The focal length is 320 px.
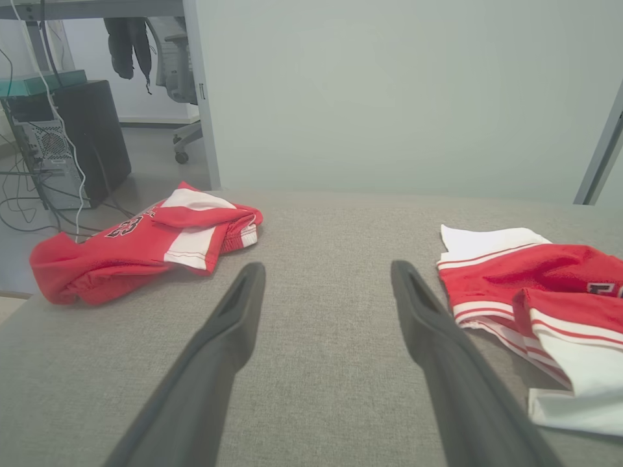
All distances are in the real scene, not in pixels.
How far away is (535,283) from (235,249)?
30.8cm

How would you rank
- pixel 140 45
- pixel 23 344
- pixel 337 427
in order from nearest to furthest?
pixel 337 427, pixel 23 344, pixel 140 45

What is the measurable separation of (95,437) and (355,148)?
0.755 meters

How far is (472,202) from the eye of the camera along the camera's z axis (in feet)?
1.633

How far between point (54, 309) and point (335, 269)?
272 mm

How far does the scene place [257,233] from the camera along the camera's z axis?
1.337 feet

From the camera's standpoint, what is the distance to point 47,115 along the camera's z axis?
1.203 m

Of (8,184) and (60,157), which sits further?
(8,184)

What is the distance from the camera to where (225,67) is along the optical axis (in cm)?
77.9

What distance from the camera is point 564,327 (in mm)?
205

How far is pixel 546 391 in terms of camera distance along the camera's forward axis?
0.205 m

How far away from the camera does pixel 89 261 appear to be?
0.937ft

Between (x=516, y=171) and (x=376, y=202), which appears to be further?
(x=516, y=171)

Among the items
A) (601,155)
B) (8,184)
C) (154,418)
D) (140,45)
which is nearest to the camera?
(154,418)

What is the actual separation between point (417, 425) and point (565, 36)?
0.854 meters

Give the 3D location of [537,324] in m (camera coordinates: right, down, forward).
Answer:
(0.157, 0.063, 0.206)

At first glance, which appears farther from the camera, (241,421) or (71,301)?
(71,301)

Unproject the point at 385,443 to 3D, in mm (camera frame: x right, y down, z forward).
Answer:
(47, 135, 193)

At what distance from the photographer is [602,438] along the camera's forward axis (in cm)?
18.6

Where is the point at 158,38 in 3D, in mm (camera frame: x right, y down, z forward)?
(-836, -1066, 1807)

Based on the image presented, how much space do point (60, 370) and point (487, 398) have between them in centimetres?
30.8

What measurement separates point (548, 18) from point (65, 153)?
1.585 metres

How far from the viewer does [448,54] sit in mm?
695
